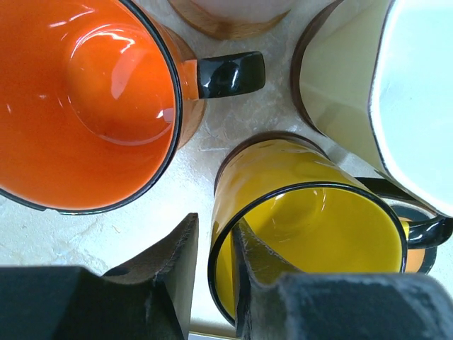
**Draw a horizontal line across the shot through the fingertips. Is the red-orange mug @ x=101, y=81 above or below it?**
Above.

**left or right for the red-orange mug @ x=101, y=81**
left

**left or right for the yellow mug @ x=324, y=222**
right

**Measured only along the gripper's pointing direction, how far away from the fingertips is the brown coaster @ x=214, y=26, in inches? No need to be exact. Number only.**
4

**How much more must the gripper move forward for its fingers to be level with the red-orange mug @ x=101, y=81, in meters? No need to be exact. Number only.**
0.08

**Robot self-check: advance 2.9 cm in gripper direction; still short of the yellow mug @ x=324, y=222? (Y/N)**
N.

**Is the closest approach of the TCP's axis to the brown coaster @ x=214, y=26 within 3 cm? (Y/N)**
N.

